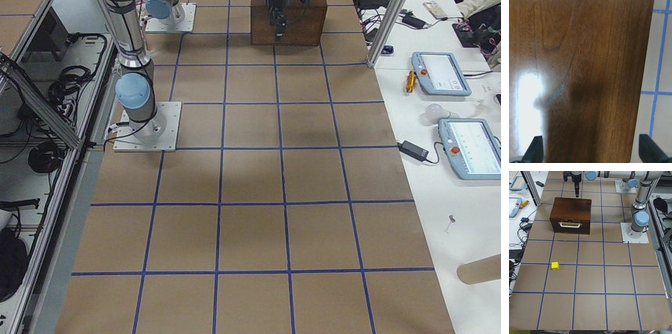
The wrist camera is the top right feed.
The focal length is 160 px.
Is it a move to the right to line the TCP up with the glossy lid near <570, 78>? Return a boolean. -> False
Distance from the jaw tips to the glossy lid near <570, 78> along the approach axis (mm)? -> About 100 mm.
